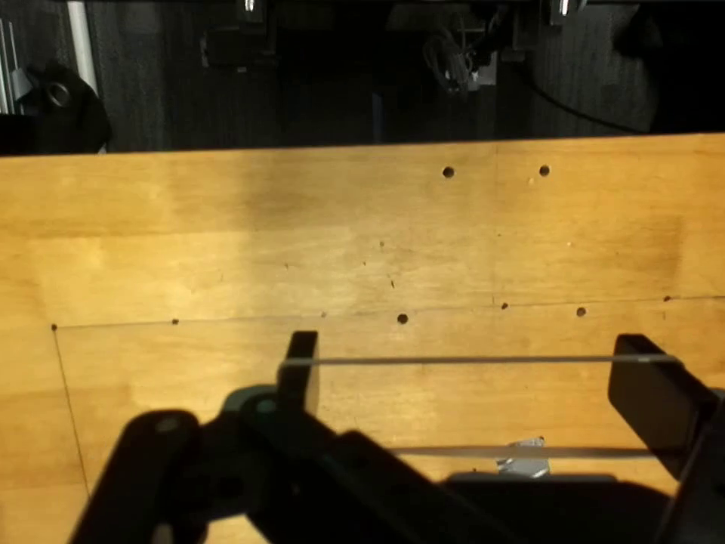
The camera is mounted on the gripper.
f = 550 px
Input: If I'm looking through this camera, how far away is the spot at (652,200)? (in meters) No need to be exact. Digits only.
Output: 0.47
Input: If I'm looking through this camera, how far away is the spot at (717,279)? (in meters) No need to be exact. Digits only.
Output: 0.49
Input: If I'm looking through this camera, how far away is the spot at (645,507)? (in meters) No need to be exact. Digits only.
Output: 0.09
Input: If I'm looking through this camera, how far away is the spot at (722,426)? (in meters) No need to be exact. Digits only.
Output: 0.10
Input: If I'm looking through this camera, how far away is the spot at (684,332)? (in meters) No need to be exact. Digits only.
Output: 0.50
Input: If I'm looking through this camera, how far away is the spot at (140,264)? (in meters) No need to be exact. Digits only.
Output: 0.47
